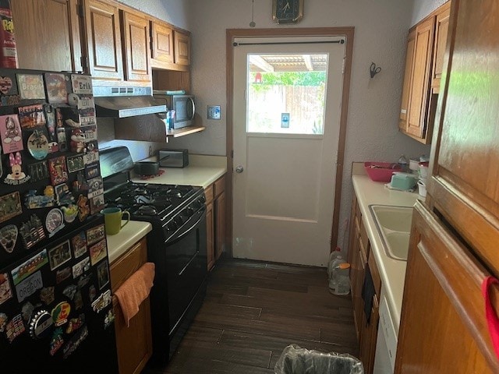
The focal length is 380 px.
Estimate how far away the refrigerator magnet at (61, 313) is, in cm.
132.4
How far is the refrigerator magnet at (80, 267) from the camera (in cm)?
140.8
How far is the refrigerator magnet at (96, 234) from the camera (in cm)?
146.9
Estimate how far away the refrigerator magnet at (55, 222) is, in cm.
124.7
